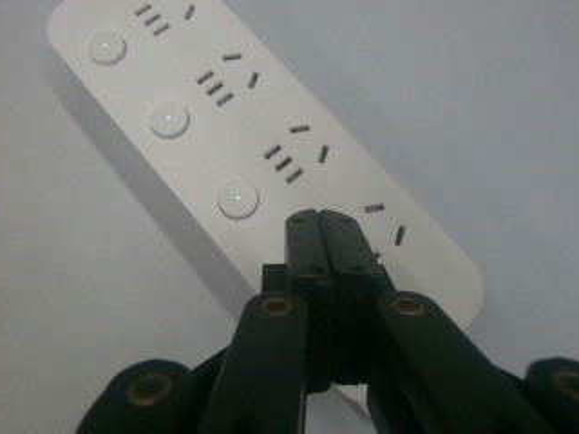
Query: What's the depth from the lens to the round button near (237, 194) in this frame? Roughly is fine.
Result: 0.14 meters
